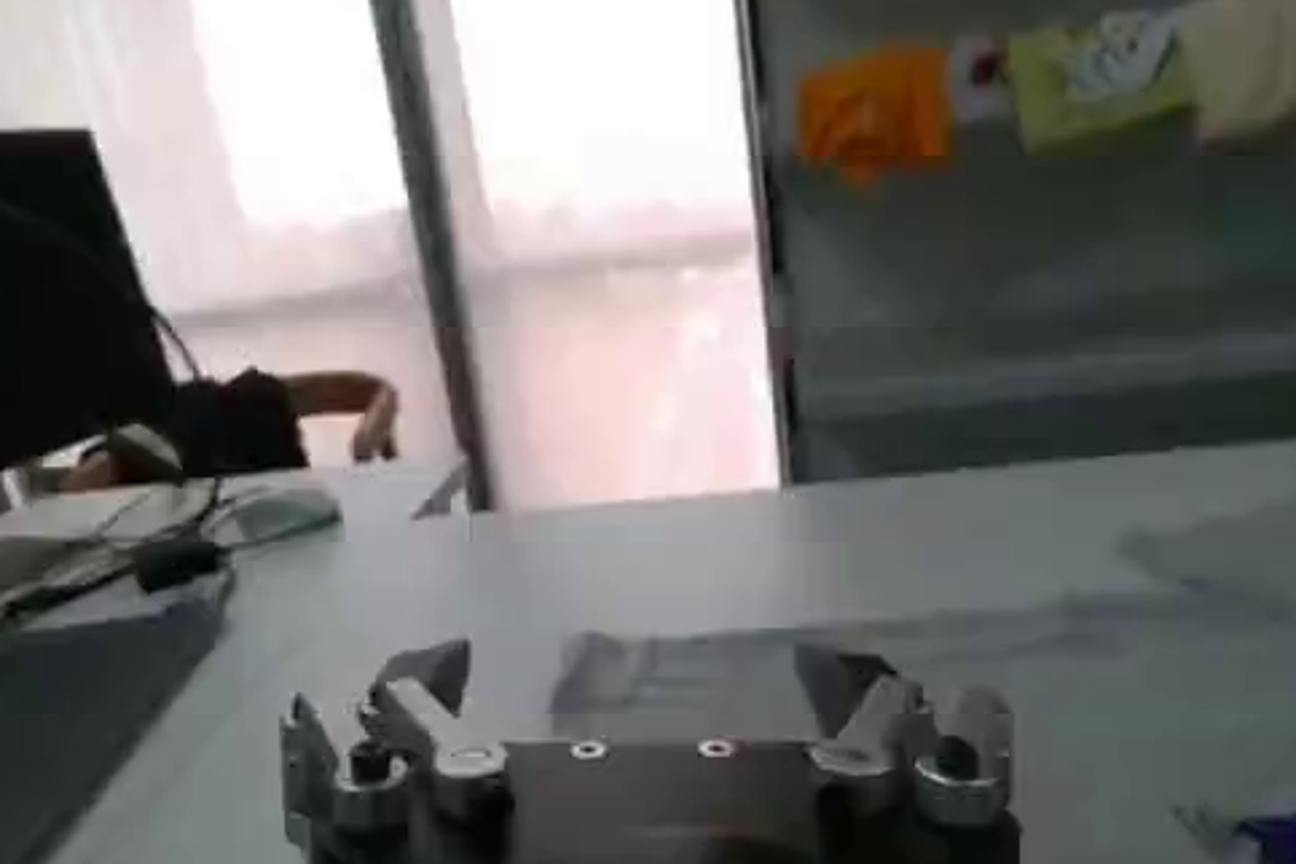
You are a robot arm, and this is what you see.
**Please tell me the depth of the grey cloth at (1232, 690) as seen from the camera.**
39.9 centimeters

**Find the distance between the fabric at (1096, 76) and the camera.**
105.9 centimeters

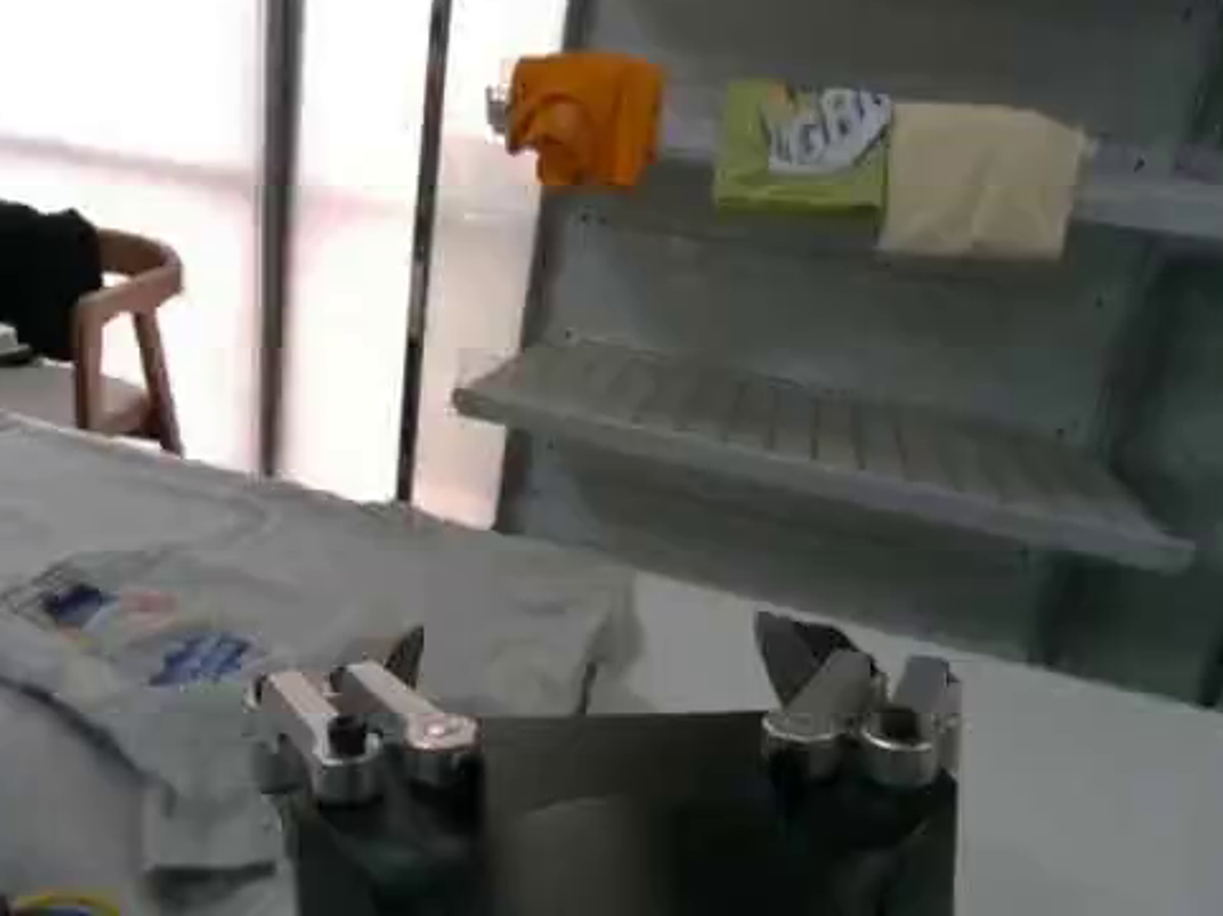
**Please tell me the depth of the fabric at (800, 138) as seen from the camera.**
93.2 centimeters

